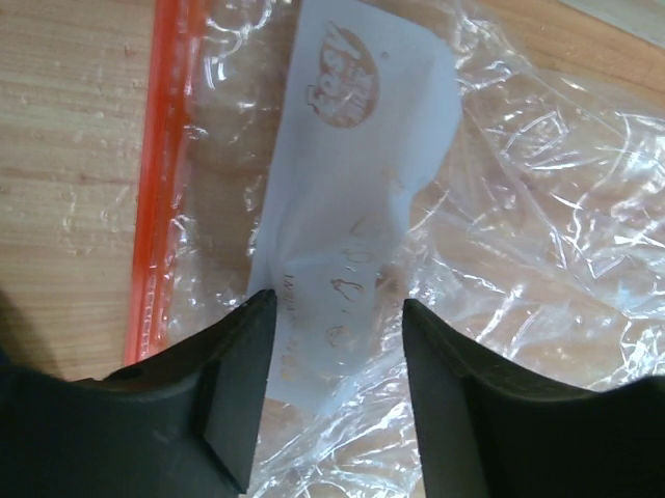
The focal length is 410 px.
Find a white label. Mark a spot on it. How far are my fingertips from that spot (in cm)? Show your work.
Where the fingertips would meet: at (337, 303), depth ≈ 14.9 cm
White label: at (372, 108), depth ≈ 11.8 cm
Forward = object depth − fingertip depth = 11.8 − 14.9 = -3.1 cm
Right of the fingertips ≈ 1.1 cm
Down from the fingertips ≈ -6.1 cm
Distance = √(forward² + right² + down²) = √((-3.1)² + 1.1² + (-6.1)²) = 6.9 cm
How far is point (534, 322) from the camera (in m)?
0.175
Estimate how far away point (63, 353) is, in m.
0.145
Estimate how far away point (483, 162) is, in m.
0.140
